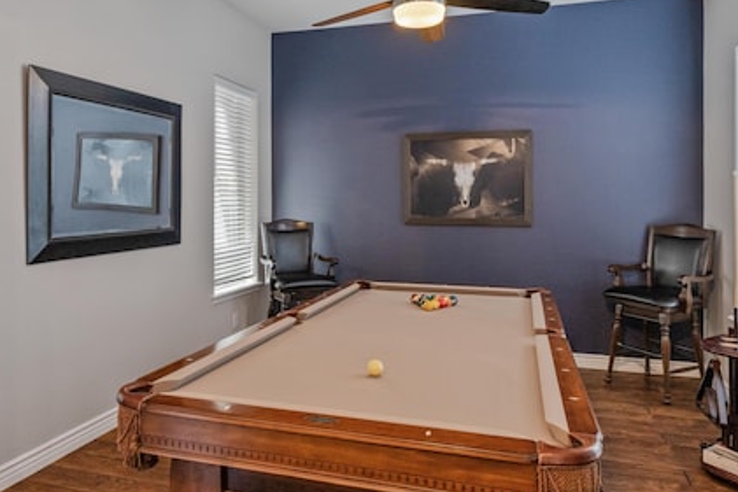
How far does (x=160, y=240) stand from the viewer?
3.64 metres

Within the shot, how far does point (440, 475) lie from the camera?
1.28 meters

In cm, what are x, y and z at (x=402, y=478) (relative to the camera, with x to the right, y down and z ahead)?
(8, 54, 131)

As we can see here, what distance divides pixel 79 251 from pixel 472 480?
2491 millimetres

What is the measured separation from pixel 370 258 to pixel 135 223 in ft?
7.35

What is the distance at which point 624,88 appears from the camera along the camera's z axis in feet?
14.7

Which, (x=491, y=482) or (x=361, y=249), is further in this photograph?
(x=361, y=249)

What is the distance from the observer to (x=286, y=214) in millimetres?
5276

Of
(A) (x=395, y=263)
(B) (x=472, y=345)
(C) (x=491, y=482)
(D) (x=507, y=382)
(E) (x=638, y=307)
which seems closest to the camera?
(C) (x=491, y=482)

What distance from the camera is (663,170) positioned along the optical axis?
445 cm

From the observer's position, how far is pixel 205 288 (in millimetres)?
4219

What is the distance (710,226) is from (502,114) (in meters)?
1.76

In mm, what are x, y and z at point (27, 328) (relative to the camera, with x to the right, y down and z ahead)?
(-1658, 400, 2681)

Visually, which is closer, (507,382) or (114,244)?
(507,382)

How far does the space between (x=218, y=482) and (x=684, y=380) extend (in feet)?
12.5

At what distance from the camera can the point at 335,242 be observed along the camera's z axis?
204 inches

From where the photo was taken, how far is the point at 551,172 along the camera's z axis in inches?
183

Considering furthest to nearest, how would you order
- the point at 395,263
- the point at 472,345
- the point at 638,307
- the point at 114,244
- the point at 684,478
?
1. the point at 395,263
2. the point at 638,307
3. the point at 114,244
4. the point at 684,478
5. the point at 472,345

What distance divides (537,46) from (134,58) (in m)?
3.09

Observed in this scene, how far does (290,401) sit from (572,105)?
390 centimetres

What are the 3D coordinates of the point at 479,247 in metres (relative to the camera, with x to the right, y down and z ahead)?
(0.93, 0.02, 4.83)

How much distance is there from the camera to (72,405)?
9.77 ft

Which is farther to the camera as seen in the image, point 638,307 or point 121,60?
point 638,307
